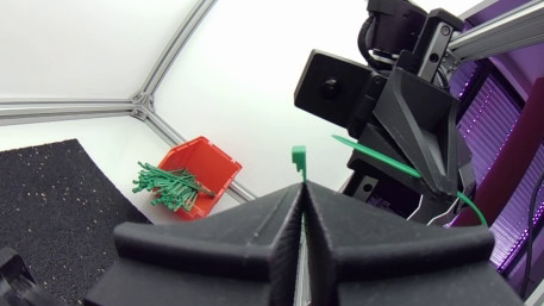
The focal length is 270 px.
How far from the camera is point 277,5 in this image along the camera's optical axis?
738 millimetres

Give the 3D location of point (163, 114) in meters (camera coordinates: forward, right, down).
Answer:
(0.857, -0.368, -0.118)

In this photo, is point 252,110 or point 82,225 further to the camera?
point 252,110

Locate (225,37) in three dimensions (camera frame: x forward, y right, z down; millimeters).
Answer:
(779, -152, -354)

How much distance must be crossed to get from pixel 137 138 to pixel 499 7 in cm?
234.7

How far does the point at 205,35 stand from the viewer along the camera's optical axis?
78.7cm

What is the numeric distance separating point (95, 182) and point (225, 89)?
0.488 metres

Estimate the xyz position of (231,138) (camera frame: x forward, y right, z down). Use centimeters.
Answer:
(83.4, -12.6, -4.3)

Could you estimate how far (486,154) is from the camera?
2.198 m

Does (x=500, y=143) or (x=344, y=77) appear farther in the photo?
(x=500, y=143)

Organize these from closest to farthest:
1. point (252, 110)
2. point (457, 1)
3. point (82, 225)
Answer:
point (82, 225) < point (457, 1) < point (252, 110)

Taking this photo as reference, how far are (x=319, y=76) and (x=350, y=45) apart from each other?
64.2 centimetres

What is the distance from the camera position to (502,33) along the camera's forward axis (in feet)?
1.253

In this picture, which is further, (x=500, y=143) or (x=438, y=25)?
(x=500, y=143)

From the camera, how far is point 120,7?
0.505 m

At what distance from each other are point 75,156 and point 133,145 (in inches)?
8.96

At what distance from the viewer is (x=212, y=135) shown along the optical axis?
842mm

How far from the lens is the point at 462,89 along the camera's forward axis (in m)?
2.150

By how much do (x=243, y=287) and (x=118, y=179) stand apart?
0.585 meters

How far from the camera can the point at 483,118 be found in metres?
2.138

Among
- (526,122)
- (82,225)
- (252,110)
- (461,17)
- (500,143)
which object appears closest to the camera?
(82,225)

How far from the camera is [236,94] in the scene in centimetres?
80.7

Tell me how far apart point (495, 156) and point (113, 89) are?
3.233 metres
